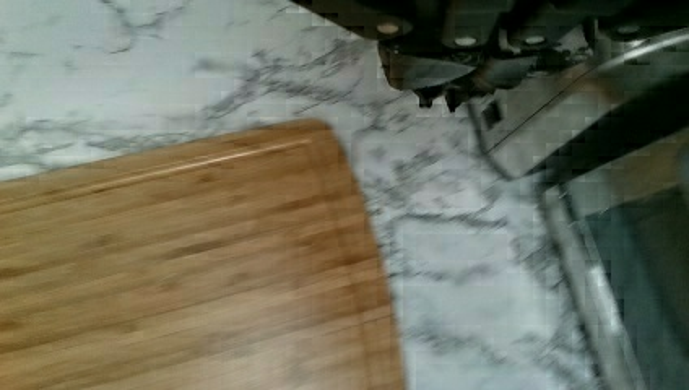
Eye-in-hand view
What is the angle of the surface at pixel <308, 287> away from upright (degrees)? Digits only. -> 89
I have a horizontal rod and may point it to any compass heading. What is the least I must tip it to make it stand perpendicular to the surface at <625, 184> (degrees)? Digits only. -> 14
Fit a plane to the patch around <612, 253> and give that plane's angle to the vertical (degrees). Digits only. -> 84
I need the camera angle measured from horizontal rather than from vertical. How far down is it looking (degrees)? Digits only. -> 77
